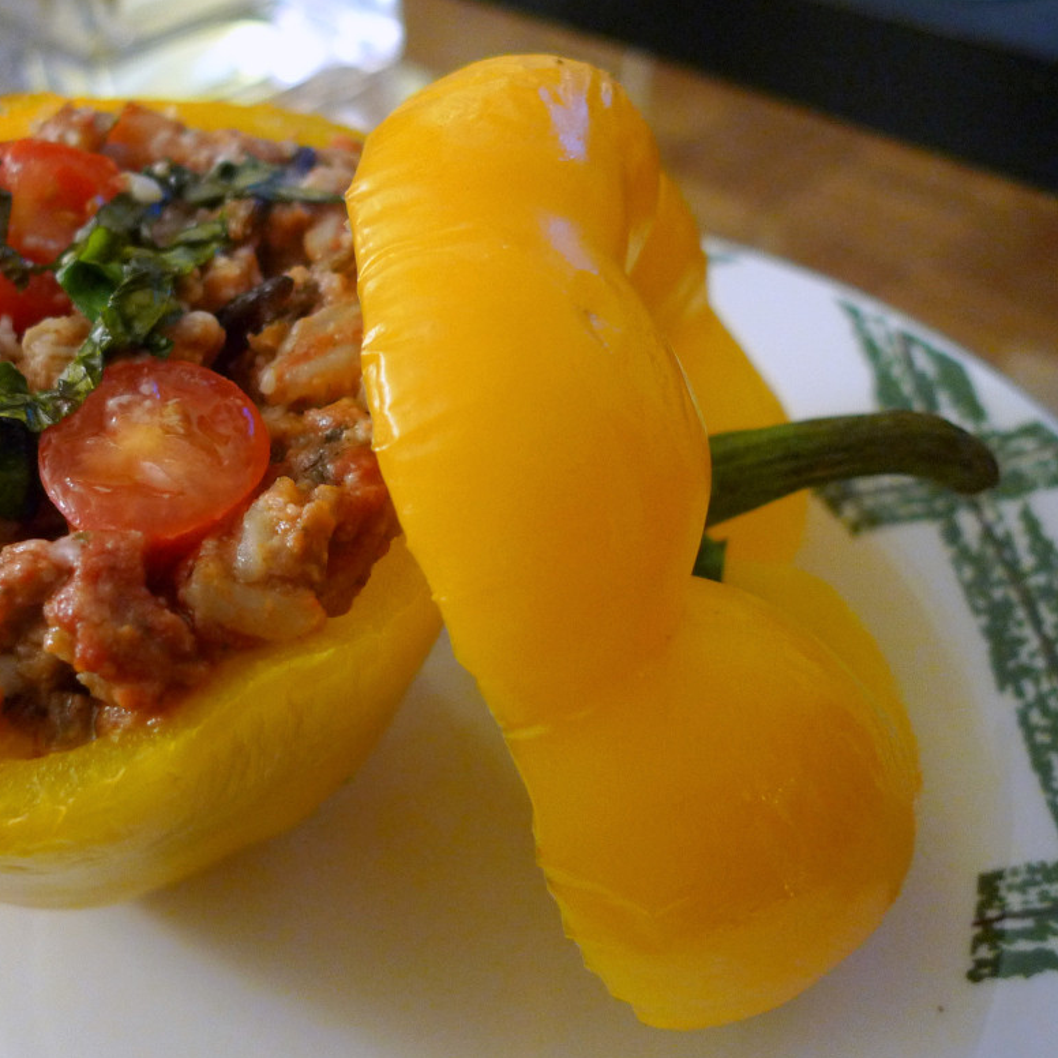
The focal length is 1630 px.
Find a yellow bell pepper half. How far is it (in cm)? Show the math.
Location: (596, 548)
Endpoints: (453, 77), (780, 1000)
Apparent span = √((780 - 453)² + (1000 - 77)²) = 979 px
Real span ≈ 8.0 cm
Depth = focal length × real span / apparent span = 1630 × 8.0 / 979 = 13.3 cm
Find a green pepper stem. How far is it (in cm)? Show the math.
Location: (841, 458)
Endpoints: (711, 468), (986, 445)
Apparent span = √((986 - 711)² + (468 - 445)²) = 276 px
Real span ≈ 2.7 cm
Depth = focal length × real span / apparent span = 1630 × 2.7 / 276 = 15.9 cm
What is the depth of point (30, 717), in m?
0.140
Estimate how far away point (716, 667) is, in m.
0.136
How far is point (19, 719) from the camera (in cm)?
13.9
